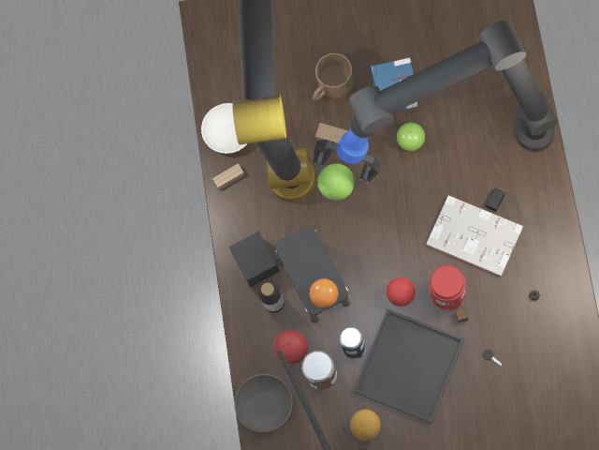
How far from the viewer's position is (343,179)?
3.603 m

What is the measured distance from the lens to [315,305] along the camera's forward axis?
12.257ft

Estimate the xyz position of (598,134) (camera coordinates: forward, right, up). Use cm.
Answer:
(475.4, 88.3, 26.7)

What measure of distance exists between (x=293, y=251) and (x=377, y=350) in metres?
0.310

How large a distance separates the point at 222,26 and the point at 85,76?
3.220 feet

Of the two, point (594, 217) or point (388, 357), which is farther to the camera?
point (594, 217)

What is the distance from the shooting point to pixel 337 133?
3.902m

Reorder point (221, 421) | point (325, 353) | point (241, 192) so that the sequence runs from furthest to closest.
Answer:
point (221, 421) → point (241, 192) → point (325, 353)

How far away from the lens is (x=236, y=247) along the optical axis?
3.874 metres

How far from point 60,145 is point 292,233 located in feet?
4.378

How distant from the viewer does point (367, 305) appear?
12.695 ft

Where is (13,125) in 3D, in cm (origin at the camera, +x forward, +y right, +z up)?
(494.8, -87.9, 30.6)

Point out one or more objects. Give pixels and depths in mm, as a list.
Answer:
- block (228, 176): 3967 mm
- can (319, 369): 3726 mm

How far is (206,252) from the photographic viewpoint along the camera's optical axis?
4.775m

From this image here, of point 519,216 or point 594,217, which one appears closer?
point 519,216

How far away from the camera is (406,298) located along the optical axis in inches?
149.94

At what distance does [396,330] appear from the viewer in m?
3.842

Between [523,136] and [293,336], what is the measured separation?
2.438 ft
